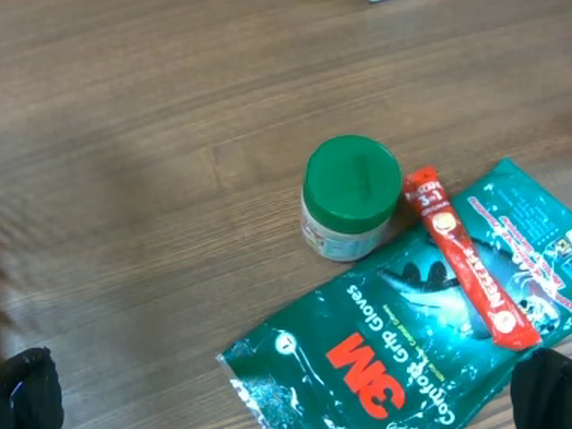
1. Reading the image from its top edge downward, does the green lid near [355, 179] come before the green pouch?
yes
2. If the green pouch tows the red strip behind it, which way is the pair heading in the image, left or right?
left
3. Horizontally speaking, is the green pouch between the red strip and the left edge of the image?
yes
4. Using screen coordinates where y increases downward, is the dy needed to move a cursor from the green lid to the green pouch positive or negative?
positive
